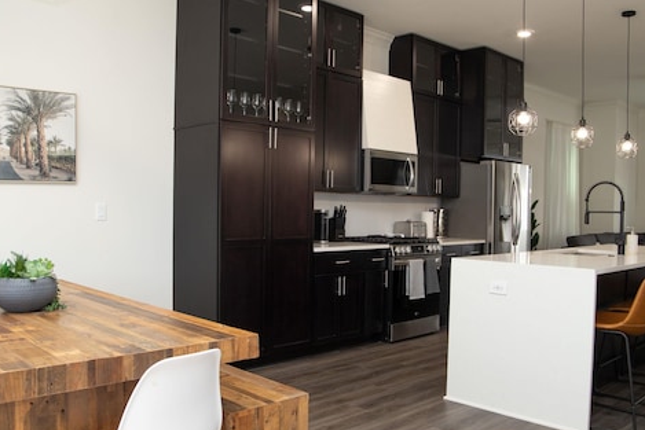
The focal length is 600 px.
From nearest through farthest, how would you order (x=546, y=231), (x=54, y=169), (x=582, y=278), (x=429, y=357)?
(x=582, y=278) < (x=54, y=169) < (x=429, y=357) < (x=546, y=231)

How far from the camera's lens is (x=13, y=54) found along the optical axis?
3.70m

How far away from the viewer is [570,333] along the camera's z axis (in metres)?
3.26

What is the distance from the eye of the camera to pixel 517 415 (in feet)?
11.4

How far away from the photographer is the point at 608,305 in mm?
4312

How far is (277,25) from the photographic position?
4486mm

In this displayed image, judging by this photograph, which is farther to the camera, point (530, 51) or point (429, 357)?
point (530, 51)

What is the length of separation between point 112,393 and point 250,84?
2764 mm

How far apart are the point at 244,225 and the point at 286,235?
1.37 feet

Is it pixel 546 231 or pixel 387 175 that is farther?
pixel 546 231

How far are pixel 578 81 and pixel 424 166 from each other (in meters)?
3.42

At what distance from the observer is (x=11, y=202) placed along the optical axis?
370cm

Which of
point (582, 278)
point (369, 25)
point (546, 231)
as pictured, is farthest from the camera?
point (546, 231)

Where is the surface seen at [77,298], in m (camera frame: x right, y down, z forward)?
(-1.10, 0.38, 2.67)

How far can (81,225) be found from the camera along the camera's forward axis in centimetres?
401

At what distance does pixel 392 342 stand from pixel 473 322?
1730 mm

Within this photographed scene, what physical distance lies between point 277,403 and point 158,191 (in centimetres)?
249

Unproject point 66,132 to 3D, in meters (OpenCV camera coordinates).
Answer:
(-1.69, -0.54, 3.93)

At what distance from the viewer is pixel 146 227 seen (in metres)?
4.33

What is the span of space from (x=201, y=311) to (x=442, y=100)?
11.7 ft

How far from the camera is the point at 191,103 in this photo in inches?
171

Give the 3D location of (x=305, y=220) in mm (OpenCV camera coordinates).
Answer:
(-131, 44, 4710)
